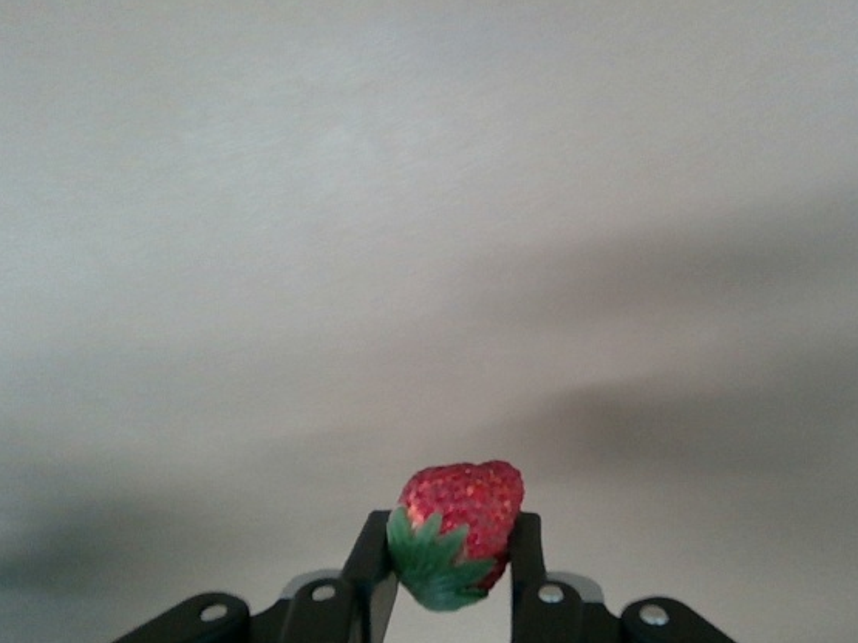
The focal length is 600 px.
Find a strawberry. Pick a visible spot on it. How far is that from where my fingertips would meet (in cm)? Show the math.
Where the fingertips would meet: pixel (456, 547), depth ≈ 16.4 cm
Strawberry: pixel (452, 521), depth ≈ 13.4 cm
Forward = object depth - fingertip depth = 13.4 - 16.4 = -3.0 cm
Right of the fingertips ≈ 0.1 cm
Down from the fingertips ≈ -1.7 cm
Total distance = √(forward² + right² + down²) = √((-3.0)² + 0.1² + (-1.7)²) = 3.4 cm
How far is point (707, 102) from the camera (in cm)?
22.5
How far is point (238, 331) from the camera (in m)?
0.26
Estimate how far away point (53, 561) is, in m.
0.30
